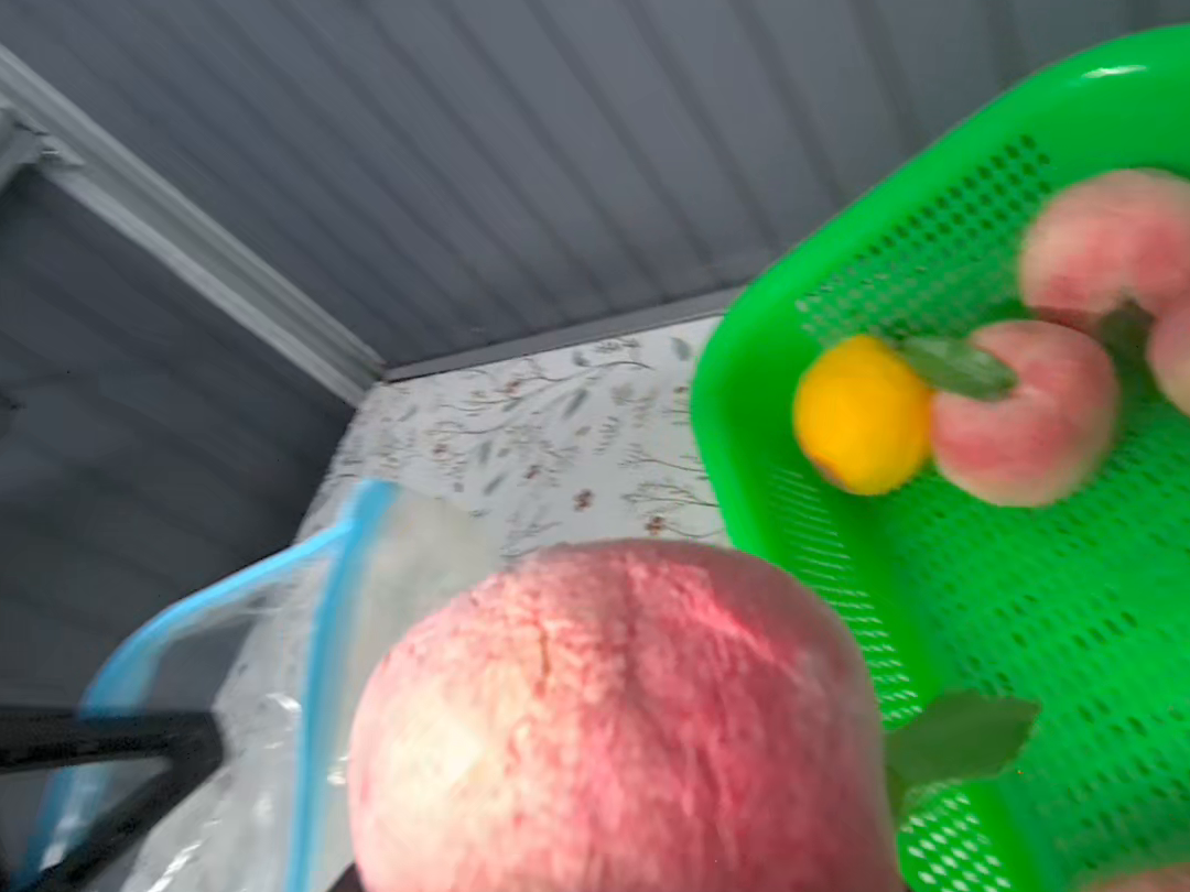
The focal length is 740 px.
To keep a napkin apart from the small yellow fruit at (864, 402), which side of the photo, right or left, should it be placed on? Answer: left
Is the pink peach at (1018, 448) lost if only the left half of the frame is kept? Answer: yes
